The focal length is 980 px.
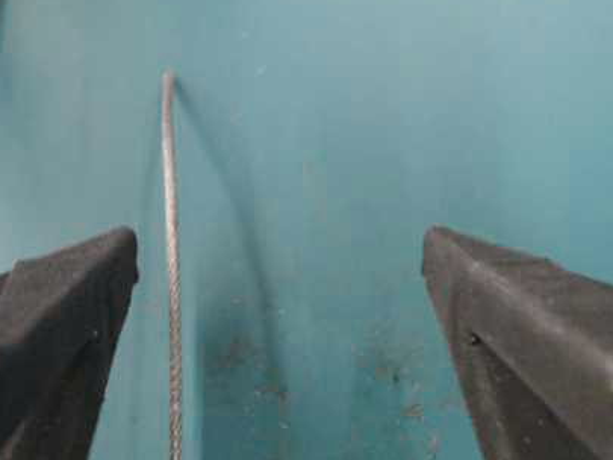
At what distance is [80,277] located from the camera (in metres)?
0.117

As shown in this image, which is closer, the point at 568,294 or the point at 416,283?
the point at 568,294

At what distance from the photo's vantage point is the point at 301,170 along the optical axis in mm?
200

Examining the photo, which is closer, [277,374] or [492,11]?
[277,374]

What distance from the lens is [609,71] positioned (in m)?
0.210

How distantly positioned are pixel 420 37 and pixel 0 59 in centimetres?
8.9

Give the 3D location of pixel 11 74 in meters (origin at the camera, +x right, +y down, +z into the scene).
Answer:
(-0.062, -0.032, 0.202)

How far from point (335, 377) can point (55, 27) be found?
0.307ft

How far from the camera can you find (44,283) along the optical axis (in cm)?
11.2

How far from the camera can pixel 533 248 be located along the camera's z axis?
0.650 feet

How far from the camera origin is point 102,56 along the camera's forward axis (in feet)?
0.670

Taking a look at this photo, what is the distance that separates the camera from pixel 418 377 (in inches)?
7.45

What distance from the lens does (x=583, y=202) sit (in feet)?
0.661

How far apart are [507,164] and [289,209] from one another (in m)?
0.046

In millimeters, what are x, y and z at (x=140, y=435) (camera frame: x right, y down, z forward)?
(-31, 38, 183)

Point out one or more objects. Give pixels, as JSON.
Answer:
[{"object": "wire", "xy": [174, 291]}]

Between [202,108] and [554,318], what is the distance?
115 millimetres

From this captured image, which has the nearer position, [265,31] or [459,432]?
[459,432]
